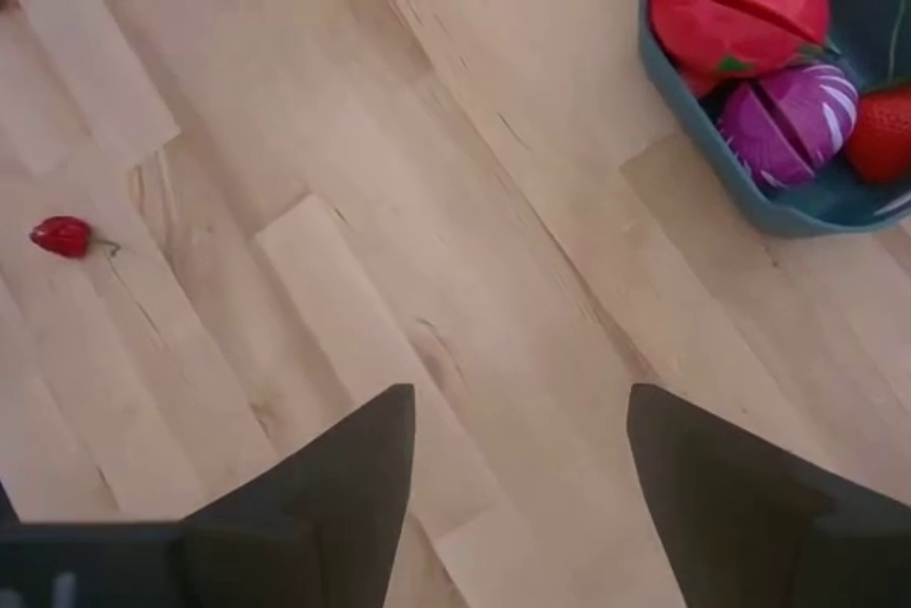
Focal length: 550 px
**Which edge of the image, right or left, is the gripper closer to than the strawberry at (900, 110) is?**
left

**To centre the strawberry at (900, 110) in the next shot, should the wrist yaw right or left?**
right

